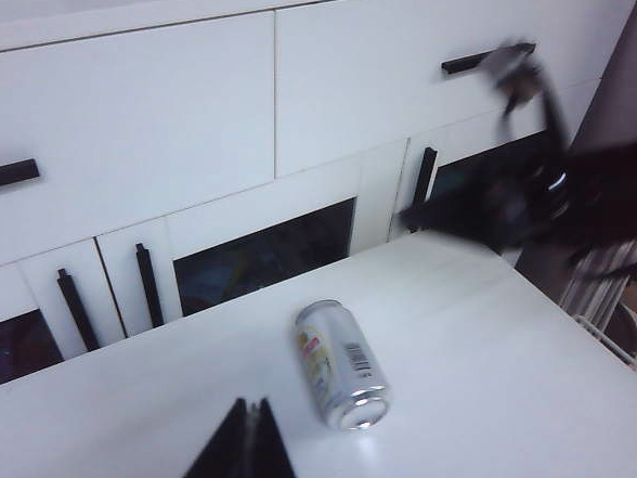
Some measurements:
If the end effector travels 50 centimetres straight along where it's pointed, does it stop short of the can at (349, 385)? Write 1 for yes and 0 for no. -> 0
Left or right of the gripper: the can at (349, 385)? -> right
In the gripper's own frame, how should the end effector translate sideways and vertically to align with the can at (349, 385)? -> right 5.0 centimetres, down 25.7 centimetres
